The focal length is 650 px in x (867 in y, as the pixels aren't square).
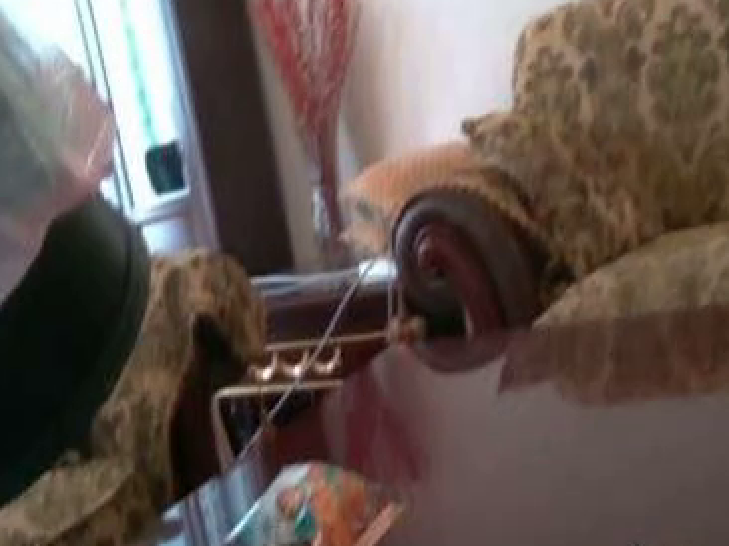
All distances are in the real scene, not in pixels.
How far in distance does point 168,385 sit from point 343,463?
0.61 metres

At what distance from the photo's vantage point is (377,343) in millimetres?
1679

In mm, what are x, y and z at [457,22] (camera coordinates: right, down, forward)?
(331, -654, 2311)

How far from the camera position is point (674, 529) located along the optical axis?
353mm

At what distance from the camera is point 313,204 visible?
2.50 metres

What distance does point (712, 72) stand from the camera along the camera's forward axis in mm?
1611

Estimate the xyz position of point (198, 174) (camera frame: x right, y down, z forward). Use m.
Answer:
(-0.608, -0.269, 2.508)

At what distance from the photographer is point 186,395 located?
1142mm

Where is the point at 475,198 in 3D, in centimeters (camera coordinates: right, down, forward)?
(24.5, -12.2, 142.2)

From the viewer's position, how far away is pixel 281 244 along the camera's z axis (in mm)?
2811

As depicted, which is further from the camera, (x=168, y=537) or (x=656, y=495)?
(x=168, y=537)

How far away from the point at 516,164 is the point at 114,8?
183.1cm

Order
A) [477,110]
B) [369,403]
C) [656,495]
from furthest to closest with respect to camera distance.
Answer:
[477,110]
[369,403]
[656,495]

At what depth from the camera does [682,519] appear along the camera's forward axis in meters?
0.36

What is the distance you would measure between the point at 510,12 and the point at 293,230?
3.743 ft

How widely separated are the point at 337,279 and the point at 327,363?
0.707ft

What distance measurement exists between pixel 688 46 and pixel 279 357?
1.26 meters

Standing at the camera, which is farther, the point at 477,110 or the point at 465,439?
the point at 477,110

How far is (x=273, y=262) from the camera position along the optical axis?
2740mm

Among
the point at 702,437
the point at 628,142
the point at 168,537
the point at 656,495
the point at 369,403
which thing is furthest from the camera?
the point at 628,142

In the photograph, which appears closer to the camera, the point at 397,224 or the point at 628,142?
the point at 397,224

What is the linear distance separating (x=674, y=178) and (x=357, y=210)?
37.11 inches

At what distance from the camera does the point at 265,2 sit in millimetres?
2451
